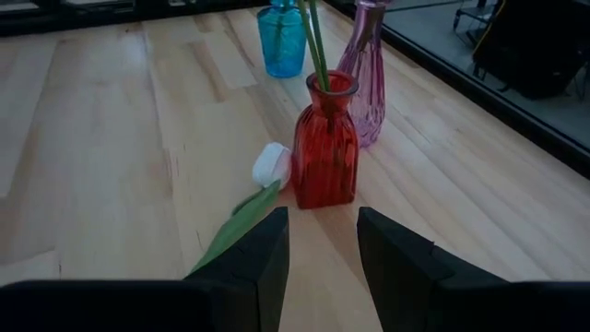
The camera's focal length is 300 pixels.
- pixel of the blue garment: blue garment not visible
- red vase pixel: (324, 152)
